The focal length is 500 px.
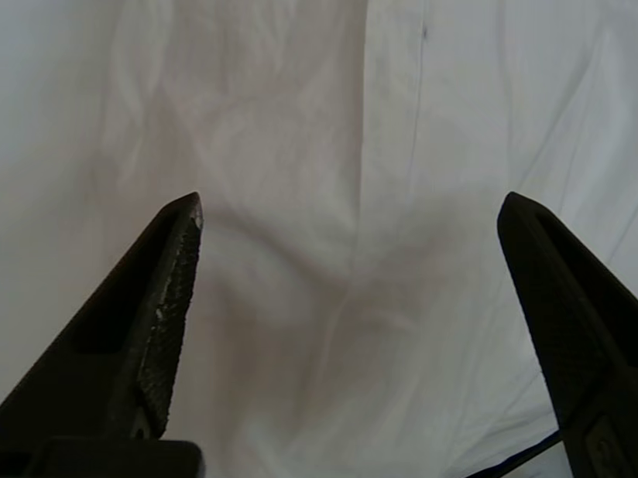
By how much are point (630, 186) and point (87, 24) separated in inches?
9.78

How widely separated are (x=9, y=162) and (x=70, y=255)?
1.94 inches

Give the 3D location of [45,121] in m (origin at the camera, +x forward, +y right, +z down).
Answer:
(0.209, -0.116, -0.050)

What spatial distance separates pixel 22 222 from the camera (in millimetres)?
197

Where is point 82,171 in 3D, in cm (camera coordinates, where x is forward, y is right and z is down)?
(20.7, -9.9, -2.8)

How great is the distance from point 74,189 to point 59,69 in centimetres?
5.6

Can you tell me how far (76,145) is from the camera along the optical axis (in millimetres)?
210

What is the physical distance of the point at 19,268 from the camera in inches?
7.56

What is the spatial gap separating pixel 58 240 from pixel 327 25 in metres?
0.132

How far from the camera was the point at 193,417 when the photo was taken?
183mm

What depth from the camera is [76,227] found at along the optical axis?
0.199m

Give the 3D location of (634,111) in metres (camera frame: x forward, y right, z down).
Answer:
(0.226, 0.140, -0.057)

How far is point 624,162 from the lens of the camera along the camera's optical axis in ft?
0.730

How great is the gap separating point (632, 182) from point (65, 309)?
0.238 meters

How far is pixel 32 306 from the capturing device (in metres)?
0.188

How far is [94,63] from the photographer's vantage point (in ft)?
0.718

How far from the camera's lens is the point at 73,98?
0.702 feet
